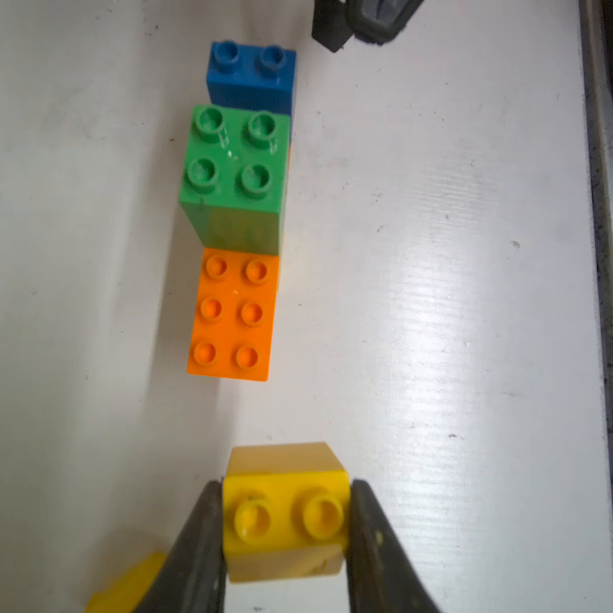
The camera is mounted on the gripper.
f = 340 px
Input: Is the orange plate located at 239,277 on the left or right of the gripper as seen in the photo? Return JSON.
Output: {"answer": "left"}
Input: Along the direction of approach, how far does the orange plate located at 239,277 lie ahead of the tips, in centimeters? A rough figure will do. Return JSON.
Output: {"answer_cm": 6}
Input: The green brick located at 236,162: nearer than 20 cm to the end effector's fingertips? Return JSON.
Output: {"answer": true}
